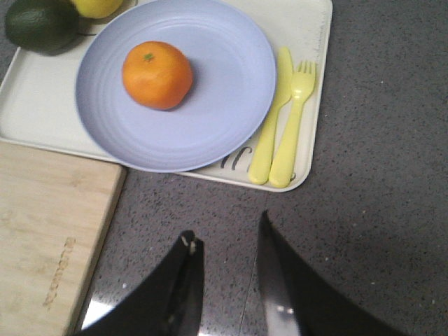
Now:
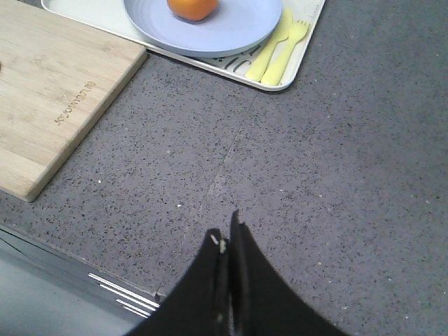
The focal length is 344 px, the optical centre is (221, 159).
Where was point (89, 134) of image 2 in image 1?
[85, 305]
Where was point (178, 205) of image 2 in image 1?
out of view
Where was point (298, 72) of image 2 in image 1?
[314, 148]
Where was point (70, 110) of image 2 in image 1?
[56, 286]
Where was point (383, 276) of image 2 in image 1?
out of view
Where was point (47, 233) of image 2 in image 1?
out of view
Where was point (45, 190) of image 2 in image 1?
out of view
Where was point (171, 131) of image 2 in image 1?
hidden
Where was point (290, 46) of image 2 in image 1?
[297, 112]
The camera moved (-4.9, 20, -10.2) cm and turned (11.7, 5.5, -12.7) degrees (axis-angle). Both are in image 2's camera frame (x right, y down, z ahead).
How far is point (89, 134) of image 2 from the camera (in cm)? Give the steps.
In image 1: (85, 305)
Lens distortion: small
Corrected for the turn = (85, 305) rotated by (-11.7, -5.5, 12.7) degrees = (-16, 362)
Parallax in y = 362 − 134 = 228 px
Pixels from centre = 362 − 159 = 203 px
Depth = (focal length × move down − pixels from centre × move ahead) ÷ parallax = (344 × 20 − 203 × (-10.2)) ÷ 228 = (6880 − (-2070.6)) ÷ 228 = 8950.6 ÷ 228 = 39.3 cm
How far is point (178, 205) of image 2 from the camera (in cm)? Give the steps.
In image 1: out of view, so can't triangulate
Estimated depth ≈ 35.8 cm
